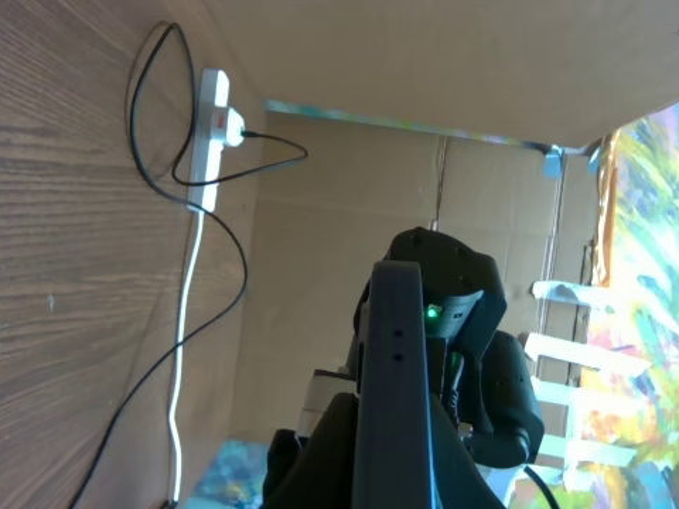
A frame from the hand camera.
The spot at pixel column 545, row 414 sits deeper in the scene than the spot at pixel column 483, row 398, by 34.0 inches.
From the viewpoint of this photo, the spot at pixel column 38, row 455 is 15.9 inches away.
In camera coordinates, the spot at pixel column 426, row 258 has a depth of 10.1 inches.
The extra depth of the spot at pixel column 338, row 209 over the spot at pixel column 296, row 79 is 9.1 inches.
